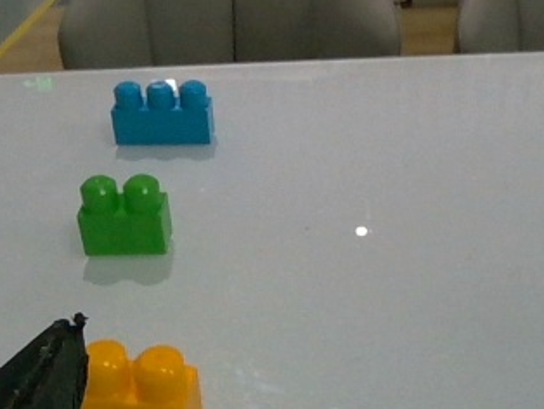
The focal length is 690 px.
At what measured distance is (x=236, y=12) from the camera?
1061 millimetres

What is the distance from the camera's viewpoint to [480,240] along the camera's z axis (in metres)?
0.546

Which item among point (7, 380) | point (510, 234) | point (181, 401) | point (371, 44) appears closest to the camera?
point (7, 380)

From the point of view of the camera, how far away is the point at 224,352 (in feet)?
1.506

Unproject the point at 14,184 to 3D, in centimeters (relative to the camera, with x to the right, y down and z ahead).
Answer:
(-24.1, -1.9, 65.2)

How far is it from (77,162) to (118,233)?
176mm

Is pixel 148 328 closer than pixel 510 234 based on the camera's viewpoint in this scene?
Yes

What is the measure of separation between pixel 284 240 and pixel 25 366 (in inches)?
18.62

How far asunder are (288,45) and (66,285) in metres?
0.634

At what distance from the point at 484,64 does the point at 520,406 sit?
21.39 inches

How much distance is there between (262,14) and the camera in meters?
1.048

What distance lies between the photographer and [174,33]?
106.6 centimetres

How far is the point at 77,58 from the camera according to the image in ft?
3.276

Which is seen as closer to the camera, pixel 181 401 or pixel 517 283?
pixel 181 401

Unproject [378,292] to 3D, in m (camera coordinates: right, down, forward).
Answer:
(0.077, 0.062, 0.502)

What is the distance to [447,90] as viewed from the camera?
796mm

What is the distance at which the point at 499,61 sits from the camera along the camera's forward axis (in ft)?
2.806

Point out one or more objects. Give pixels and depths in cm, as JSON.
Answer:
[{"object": "yellow block", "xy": [141, 399], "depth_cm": 37.3}]
